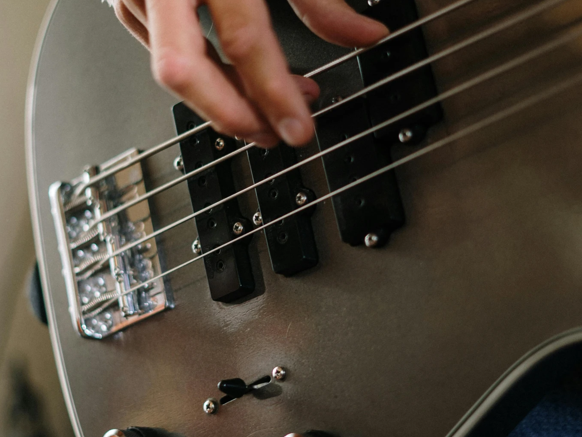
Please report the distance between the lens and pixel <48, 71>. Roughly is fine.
It's about 0.56 m away.
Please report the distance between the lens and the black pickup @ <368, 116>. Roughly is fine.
It's about 0.37 m away.
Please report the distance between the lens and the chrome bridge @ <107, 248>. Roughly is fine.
It's about 0.49 m away.
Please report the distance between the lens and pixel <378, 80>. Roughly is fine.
It's about 0.37 m away.
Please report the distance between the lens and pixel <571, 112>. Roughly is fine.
It's about 0.32 m away.
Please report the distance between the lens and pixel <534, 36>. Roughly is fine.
It's about 0.32 m away.
